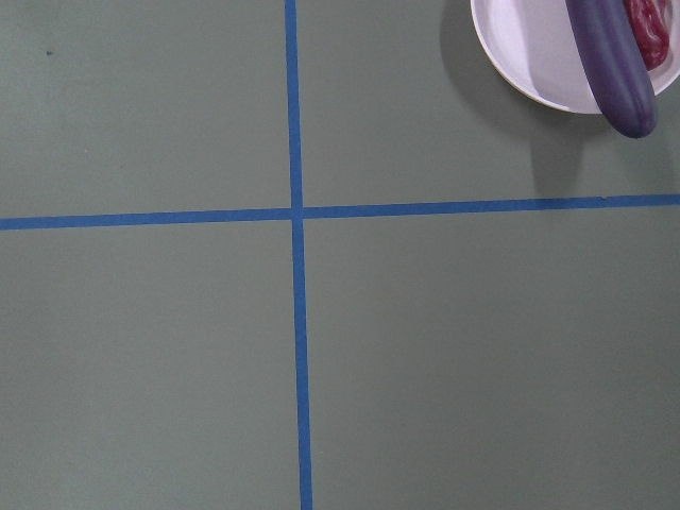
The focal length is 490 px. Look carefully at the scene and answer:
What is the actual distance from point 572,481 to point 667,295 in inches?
7.06

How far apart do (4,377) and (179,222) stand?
199mm

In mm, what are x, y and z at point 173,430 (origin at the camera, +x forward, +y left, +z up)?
(418, 141, -147)

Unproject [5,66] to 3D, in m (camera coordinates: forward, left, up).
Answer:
(0.441, 0.301, 0.172)

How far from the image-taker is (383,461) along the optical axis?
1.365 ft

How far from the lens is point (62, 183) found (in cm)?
43.3

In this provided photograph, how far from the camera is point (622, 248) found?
42.8 cm

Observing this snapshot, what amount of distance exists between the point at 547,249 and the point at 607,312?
0.07 meters

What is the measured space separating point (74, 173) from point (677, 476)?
1.906 feet

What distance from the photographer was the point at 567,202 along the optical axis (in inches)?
16.96

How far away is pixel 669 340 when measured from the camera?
0.42 meters

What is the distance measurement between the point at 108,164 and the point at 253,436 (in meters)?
0.27

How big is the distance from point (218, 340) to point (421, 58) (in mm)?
305

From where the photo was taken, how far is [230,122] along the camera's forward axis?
436 millimetres

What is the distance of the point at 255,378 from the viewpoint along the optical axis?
0.42 metres

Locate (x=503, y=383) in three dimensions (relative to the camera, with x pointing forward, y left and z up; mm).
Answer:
(420, -139, -107)

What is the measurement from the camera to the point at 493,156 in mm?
434

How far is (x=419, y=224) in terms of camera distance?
43.0 cm
